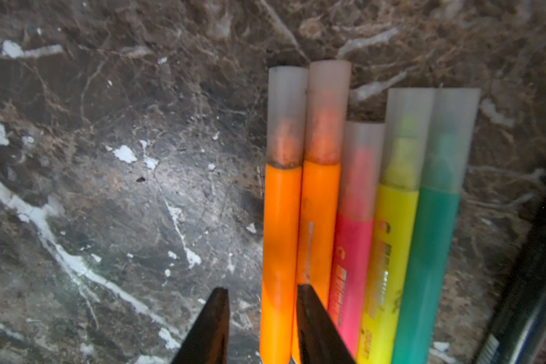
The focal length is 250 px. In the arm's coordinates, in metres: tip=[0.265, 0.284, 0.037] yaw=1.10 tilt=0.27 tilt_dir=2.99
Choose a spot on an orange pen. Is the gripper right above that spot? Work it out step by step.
Orange pen: at (330, 73)
Where the gripper would land: (266, 274)
Gap right in the image ≈ 0.023 m
Gap up in the image ≈ 0.079 m
Image right, in the arm's axes = (cos(yaw), sin(yaw)) = (cos(1.10), sin(1.10)) = (0.454, 0.891)
Image up, in the arm's axes = (-sin(yaw), cos(yaw)) = (-0.891, 0.454)
Move = gap right * image right + gap up * image up = 0.023 * (0.454, 0.891) + 0.079 * (-0.891, 0.454) = (-0.060, 0.056) m
New position = tip + move = (0.265, 0.284) + (-0.060, 0.056) = (0.205, 0.340) m
Distance to move = sqrt((-0.060)^2 + 0.056^2) = 0.082 m
Lined up (within 0.02 m)? 0.082 >= 0.02, so no
